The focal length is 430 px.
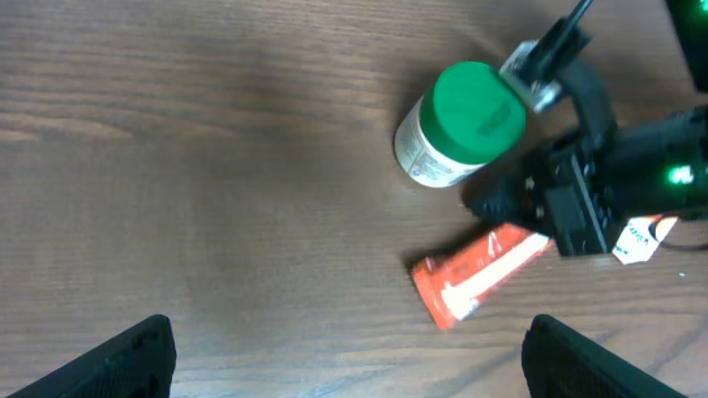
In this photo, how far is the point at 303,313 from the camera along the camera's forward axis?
0.296 m

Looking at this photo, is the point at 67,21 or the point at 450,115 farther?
the point at 67,21

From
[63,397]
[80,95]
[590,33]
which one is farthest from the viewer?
[590,33]

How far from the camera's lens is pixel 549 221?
26.1 centimetres

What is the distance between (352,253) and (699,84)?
0.730 feet

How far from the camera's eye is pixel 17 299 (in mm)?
258

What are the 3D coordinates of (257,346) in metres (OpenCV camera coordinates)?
(-0.065, 0.098, 0.284)

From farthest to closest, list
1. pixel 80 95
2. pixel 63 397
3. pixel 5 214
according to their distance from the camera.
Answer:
pixel 80 95
pixel 5 214
pixel 63 397

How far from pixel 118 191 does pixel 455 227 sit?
25.0cm

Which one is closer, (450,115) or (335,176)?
(450,115)

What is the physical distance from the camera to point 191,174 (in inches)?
11.89

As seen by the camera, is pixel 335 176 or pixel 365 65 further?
pixel 365 65

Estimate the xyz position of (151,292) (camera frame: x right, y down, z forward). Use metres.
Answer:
(-0.133, 0.062, 0.277)

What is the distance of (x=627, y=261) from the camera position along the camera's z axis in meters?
0.364

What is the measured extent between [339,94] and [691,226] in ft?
1.132

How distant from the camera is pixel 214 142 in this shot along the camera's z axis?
0.311 m

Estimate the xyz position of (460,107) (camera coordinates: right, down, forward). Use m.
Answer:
(0.068, -0.058, 0.269)

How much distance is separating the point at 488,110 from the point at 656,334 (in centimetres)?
25.1

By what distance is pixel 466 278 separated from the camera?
30.5 centimetres

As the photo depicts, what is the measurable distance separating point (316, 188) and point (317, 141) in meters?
0.038

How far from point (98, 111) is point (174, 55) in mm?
70

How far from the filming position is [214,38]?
0.333 metres

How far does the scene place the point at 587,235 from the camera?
0.804ft
